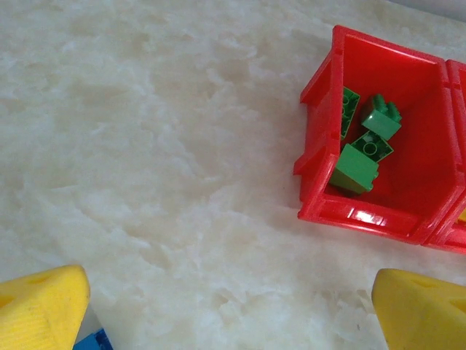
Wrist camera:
(1) If the image is revealed gradually from the bottom up, which of the green lego near x=354, y=171 or the green cube near x=381, y=117 appears first?
Solution: the green lego
(2) Would turning the camera to the left make the green lego near x=354, y=171 drift toward the edge of the frame?
Solution: yes
